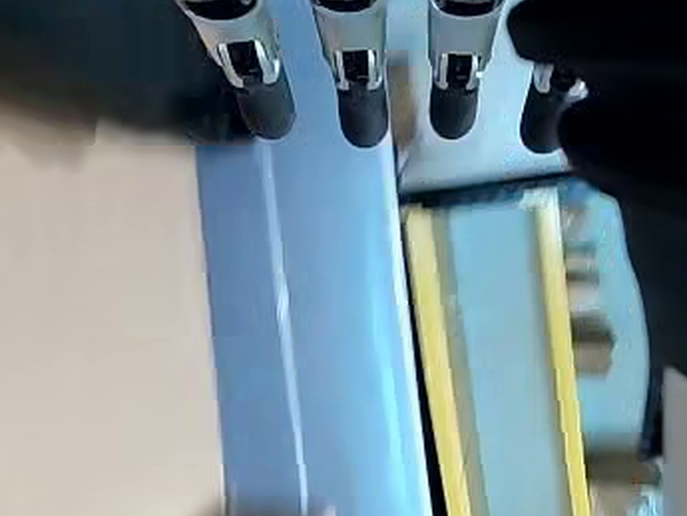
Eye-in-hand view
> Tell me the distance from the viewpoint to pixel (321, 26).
The depth is 154 mm.
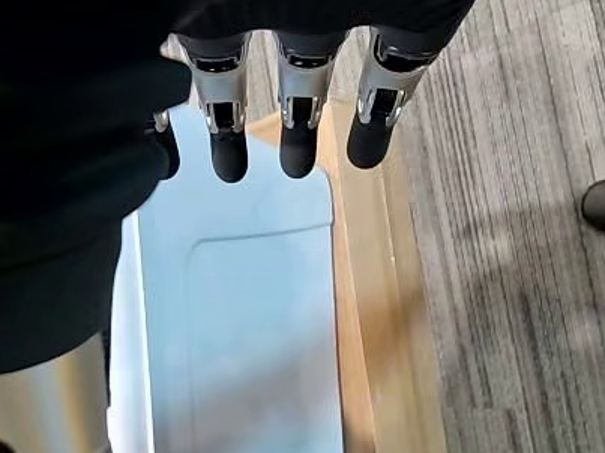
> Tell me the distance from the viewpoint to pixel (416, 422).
The depth is 552 mm.
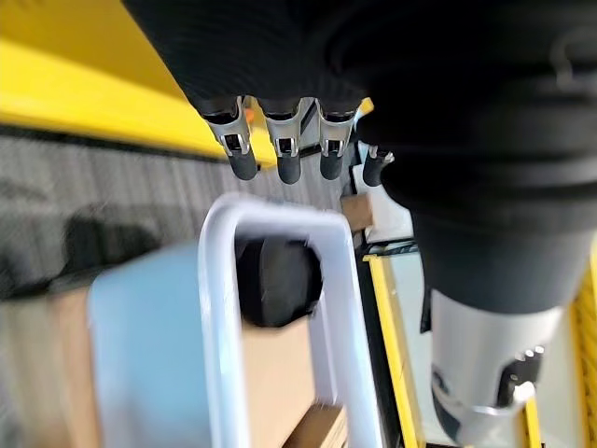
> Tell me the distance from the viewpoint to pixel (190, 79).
The depth is 82 mm.
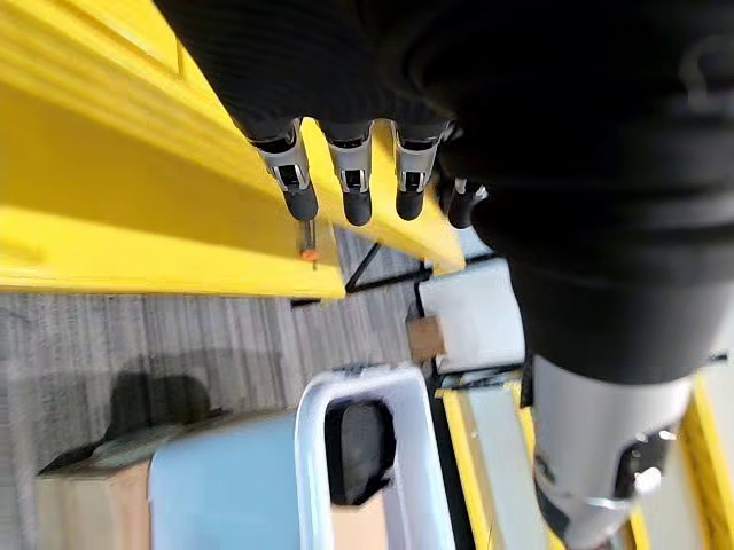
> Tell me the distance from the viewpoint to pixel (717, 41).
The depth is 38 mm.
